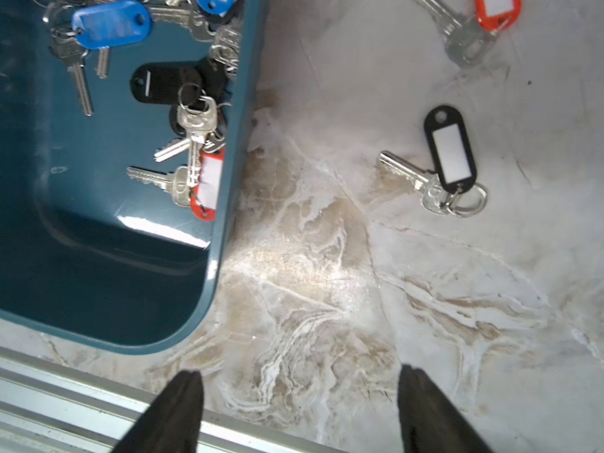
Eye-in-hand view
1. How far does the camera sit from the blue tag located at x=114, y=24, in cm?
~20.7 centimetres
